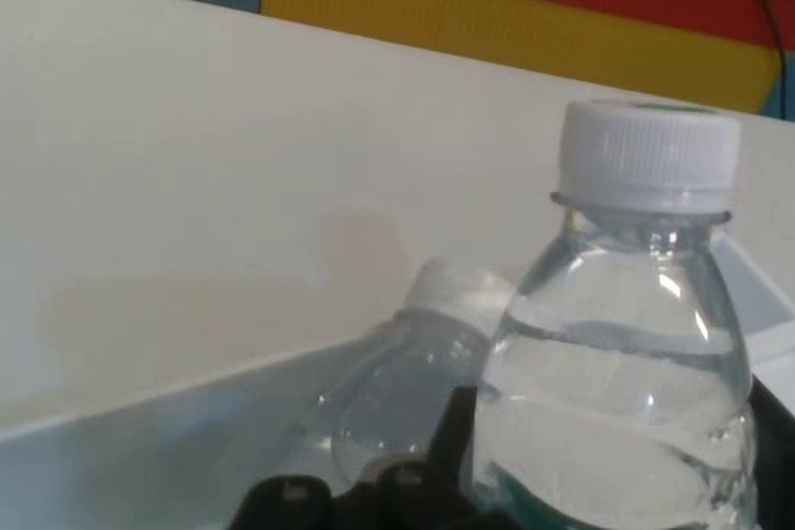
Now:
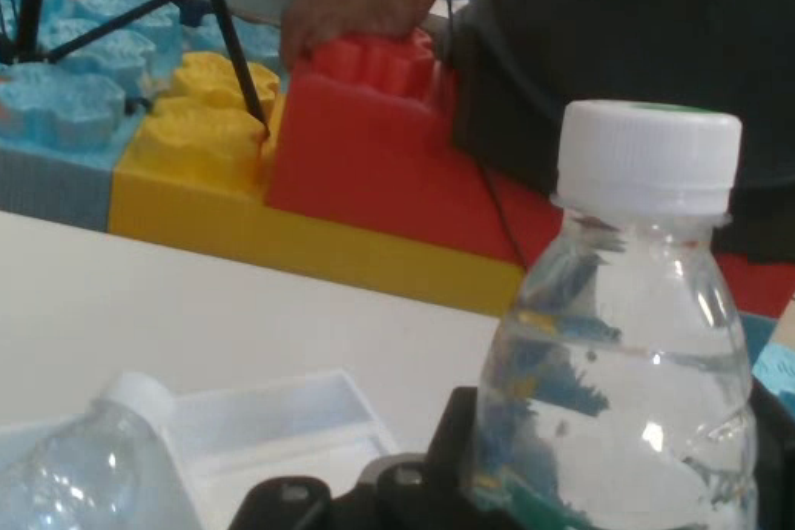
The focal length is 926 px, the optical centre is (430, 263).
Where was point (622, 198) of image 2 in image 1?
moved
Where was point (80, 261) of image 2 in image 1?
[270, 61]
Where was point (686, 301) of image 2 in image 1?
moved
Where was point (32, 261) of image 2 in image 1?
[210, 62]
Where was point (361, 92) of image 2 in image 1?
out of view
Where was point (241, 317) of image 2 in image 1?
[489, 137]
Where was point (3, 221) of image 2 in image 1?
[163, 5]
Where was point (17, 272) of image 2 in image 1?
[193, 78]
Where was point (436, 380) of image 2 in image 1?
[759, 223]
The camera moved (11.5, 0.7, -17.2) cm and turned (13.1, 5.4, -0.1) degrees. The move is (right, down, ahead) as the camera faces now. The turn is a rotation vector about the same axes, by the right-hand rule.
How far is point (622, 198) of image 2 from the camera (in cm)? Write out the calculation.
Match in image 1: it moved, so can't triangulate
Depth by eye ≈ 14.4 cm
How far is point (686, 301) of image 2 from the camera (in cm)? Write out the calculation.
Match in image 1: it moved, so can't triangulate
Depth by eye ≈ 14.6 cm
